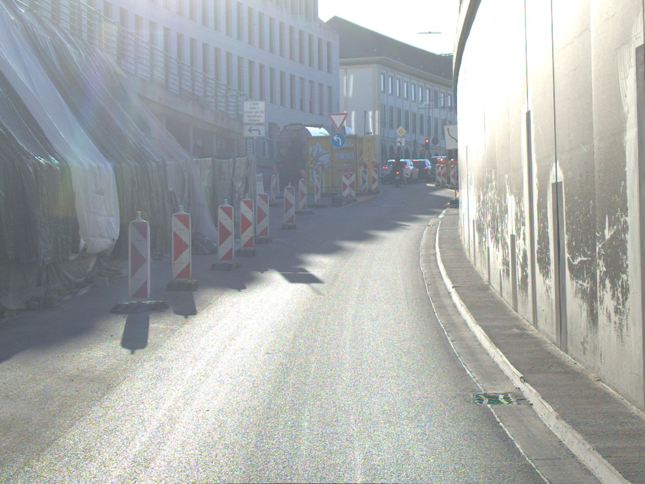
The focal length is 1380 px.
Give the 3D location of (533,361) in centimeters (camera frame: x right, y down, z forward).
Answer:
(192, 108, 1262)

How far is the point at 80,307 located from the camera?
61.9ft

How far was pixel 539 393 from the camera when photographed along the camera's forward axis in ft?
35.3

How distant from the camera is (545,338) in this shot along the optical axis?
1432 cm

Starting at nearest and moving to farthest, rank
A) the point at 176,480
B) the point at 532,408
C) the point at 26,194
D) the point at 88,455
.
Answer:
the point at 176,480 < the point at 88,455 < the point at 532,408 < the point at 26,194

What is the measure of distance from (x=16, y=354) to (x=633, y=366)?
6.50 metres

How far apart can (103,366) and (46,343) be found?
215 cm

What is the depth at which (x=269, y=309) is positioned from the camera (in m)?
18.5

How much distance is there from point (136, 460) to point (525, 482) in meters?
2.33

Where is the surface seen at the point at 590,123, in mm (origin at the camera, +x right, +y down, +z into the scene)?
(2253, -992, 11623)

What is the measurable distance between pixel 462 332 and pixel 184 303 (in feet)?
16.2

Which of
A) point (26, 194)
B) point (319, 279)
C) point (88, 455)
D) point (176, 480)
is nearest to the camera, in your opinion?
point (176, 480)

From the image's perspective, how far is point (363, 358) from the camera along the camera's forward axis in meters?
13.6

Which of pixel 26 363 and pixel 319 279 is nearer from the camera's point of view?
pixel 26 363

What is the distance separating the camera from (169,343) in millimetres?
14845

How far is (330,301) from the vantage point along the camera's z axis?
782 inches

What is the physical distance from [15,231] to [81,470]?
26.7ft

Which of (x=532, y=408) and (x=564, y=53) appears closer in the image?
(x=532, y=408)

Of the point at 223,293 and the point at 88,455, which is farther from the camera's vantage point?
the point at 223,293

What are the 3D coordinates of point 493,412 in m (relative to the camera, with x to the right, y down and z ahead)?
(1.28, 1.27, 10.36)

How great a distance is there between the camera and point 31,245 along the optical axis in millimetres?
17304

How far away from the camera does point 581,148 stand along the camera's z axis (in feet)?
39.6

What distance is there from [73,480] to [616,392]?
4.70 metres
